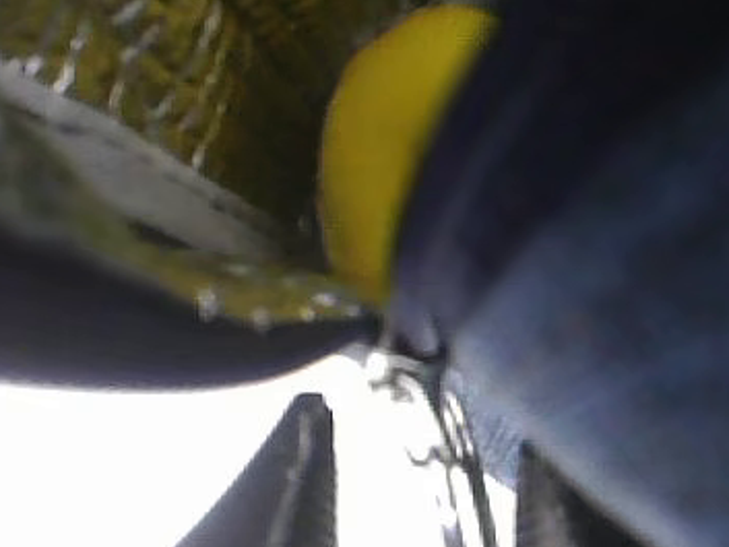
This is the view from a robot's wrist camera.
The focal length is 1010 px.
[request] Guess how far the surface at (56, 444) is from the lens. Measure in cm. Reply in plain English.
[reply] The surface at (56, 444) lies at roughly 20.6 centimetres from the camera.
[request] Camera-to-surface at (145, 527) range? Measure in cm. Reply in plain English.
[reply] Seen from the camera, the surface at (145, 527) lies at a depth of 19.4 centimetres.
[request] In this picture, how far from the camera is the surface at (19, 465)? Measure in cm. Reply in plain English.
[reply] From the viewpoint of this photo, the surface at (19, 465) is 20.6 centimetres away.
